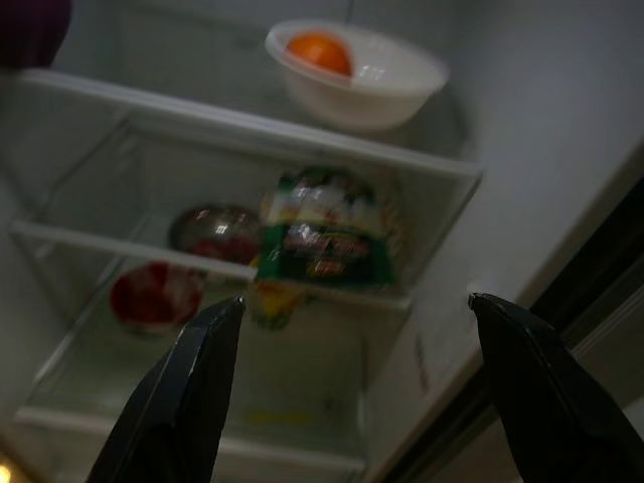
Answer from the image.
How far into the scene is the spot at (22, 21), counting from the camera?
approx. 11.3 in
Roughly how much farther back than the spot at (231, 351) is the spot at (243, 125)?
approx. 9.1 in
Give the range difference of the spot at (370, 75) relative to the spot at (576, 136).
approx. 5.3 in
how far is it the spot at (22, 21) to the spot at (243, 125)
approx. 6.5 in
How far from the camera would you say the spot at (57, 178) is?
approx. 19.2 in
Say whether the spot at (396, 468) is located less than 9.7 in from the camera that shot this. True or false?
false
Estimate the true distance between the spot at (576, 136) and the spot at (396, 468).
approx. 15.3 in
